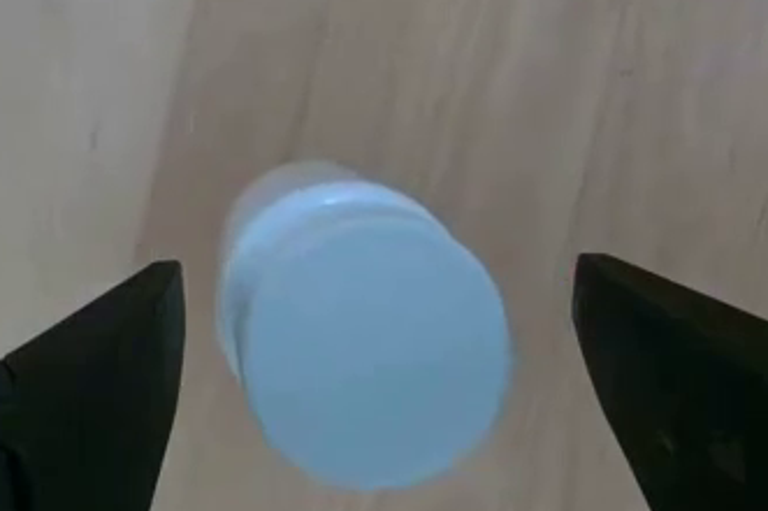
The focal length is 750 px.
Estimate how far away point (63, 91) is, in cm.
16.1
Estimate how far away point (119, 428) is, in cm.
7.9
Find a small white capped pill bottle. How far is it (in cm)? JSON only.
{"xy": [365, 326], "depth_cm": 9.6}
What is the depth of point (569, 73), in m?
0.172
